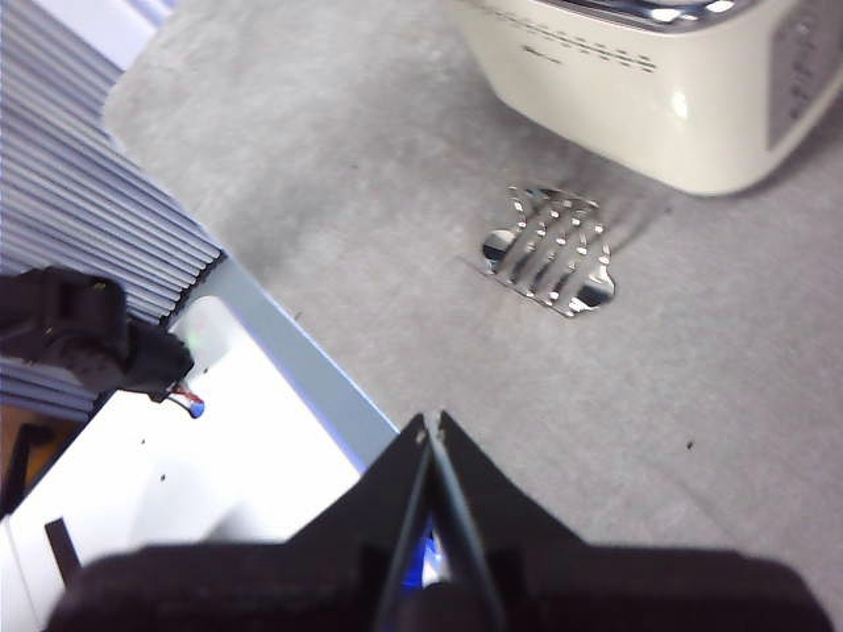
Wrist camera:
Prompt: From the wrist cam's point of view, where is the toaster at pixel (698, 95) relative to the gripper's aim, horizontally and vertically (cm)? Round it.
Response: right 14 centimeters, up 7 centimeters

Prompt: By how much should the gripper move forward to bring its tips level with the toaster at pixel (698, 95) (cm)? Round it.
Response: about 22 centimeters

